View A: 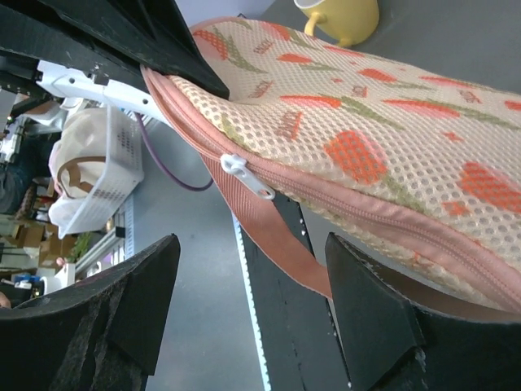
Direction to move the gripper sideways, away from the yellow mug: left.
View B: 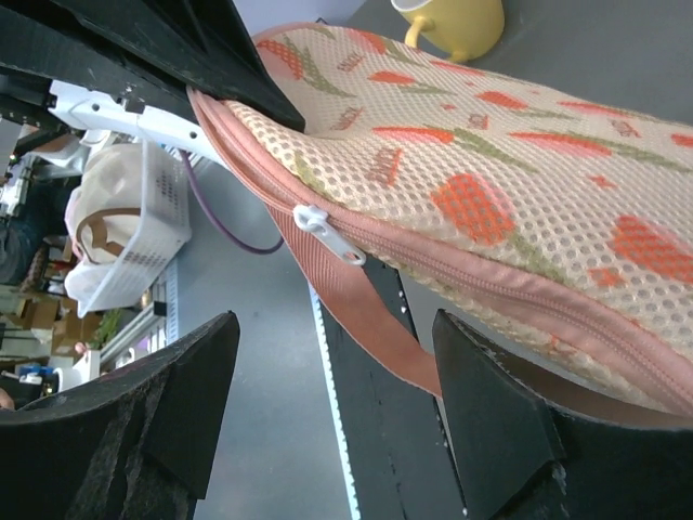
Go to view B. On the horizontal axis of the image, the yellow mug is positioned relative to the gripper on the right.
